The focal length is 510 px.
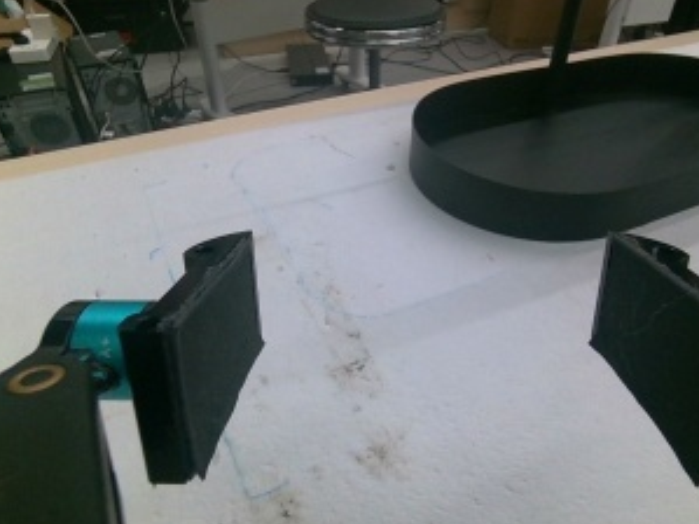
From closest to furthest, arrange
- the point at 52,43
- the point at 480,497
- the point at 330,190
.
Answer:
1. the point at 480,497
2. the point at 330,190
3. the point at 52,43

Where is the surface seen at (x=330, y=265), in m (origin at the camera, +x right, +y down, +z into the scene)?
(-0.009, 0.002, 0.260)

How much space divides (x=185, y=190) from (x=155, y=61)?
212.0cm

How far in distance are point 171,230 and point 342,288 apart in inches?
4.27

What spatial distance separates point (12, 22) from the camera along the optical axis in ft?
6.52

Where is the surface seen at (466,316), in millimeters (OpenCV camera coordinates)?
(54, 25, 229)

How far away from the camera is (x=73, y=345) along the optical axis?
81mm

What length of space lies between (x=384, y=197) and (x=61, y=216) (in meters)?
0.19

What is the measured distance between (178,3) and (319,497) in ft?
7.54

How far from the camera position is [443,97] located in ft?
1.15

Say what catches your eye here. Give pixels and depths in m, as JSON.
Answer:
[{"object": "black oval tray", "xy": [541, 202], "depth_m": 0.255}]

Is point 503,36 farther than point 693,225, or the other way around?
point 503,36

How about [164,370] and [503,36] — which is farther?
[503,36]

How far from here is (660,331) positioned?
0.08m

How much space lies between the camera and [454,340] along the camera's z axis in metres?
0.22

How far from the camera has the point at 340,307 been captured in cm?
23.7

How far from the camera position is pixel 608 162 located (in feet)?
1.09

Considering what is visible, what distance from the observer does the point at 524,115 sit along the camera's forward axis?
384 millimetres
